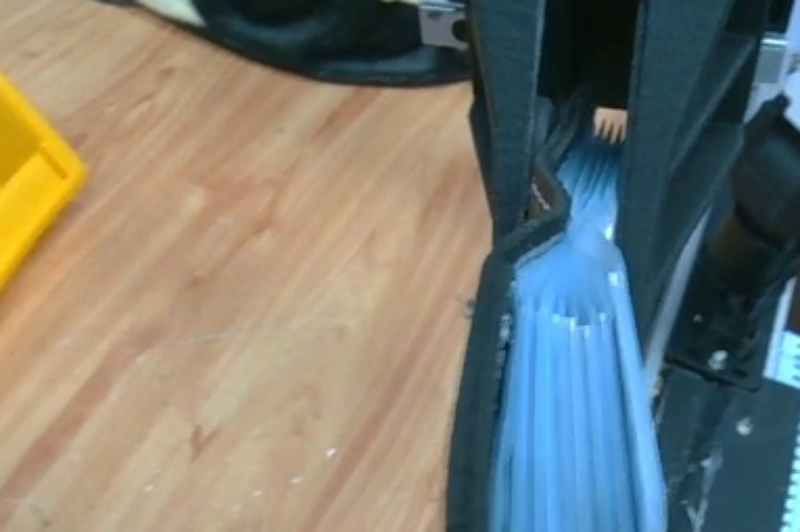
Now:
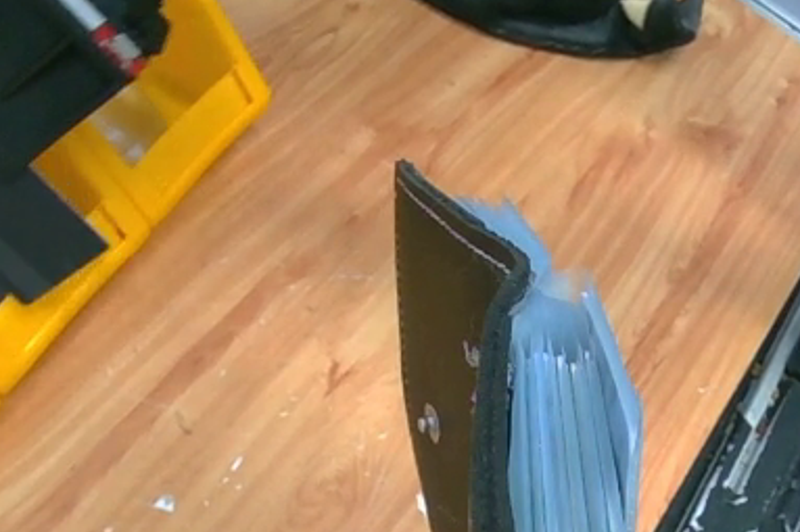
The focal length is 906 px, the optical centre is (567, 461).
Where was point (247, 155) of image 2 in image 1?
[74, 233]
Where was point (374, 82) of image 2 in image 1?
[200, 141]
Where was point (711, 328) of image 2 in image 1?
hidden
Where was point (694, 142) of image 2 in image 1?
hidden
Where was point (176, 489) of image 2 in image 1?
out of view
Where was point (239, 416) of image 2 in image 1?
[100, 498]
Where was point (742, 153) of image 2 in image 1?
hidden
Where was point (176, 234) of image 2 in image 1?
[7, 324]
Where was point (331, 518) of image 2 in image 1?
out of view
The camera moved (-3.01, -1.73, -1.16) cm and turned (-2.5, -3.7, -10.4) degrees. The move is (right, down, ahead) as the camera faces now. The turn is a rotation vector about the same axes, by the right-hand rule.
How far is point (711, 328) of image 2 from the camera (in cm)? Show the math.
In image 1: hidden, so can't triangulate
Depth ≈ 61.2 cm
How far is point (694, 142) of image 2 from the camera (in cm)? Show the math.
In image 1: hidden, so can't triangulate
Depth ≈ 67.9 cm
